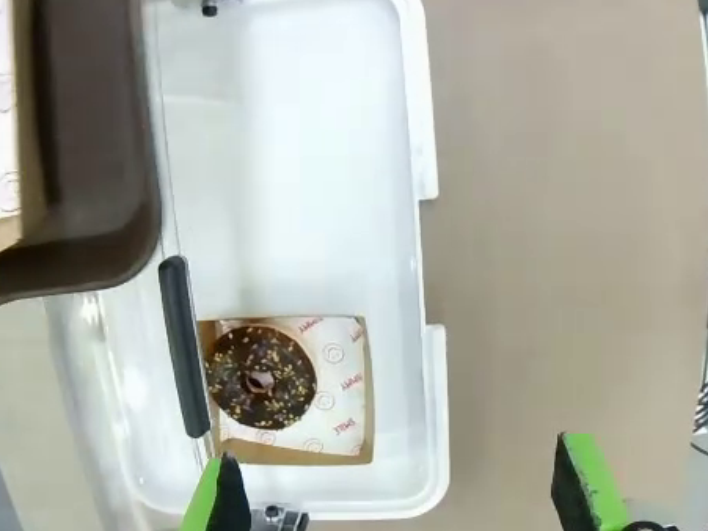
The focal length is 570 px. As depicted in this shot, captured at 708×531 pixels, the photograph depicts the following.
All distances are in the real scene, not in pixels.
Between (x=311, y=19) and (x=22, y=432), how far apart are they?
0.504 m

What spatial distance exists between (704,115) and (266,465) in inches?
19.32

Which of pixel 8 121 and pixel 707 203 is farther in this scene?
pixel 707 203

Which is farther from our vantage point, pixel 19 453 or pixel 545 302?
pixel 19 453

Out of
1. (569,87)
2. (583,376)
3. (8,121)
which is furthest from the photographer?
(583,376)

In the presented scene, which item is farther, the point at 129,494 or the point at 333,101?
the point at 129,494

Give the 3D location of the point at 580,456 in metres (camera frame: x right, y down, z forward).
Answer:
(0.053, 0.044, 0.121)

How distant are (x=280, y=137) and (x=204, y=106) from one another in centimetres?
6.8

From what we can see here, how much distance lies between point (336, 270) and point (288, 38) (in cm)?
18.8

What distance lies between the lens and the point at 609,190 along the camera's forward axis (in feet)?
1.412

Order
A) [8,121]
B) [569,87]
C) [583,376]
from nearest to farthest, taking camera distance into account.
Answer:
[8,121]
[569,87]
[583,376]

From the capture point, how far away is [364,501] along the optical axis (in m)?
0.482

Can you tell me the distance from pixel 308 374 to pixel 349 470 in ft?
0.343

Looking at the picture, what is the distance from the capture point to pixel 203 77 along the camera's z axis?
1.414 ft

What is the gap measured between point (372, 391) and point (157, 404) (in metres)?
0.201

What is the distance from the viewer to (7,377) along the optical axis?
0.512 metres

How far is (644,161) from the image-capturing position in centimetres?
42.3

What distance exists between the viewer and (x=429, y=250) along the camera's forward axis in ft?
1.478

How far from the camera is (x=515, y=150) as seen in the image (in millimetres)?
430

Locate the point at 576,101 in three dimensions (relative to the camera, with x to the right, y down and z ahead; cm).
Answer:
(17.7, -13.2, 41.8)

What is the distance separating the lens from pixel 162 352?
48.5 centimetres

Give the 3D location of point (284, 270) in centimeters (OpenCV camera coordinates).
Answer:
(-5.6, 0.4, 45.8)

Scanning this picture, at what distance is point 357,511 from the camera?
0.477 m
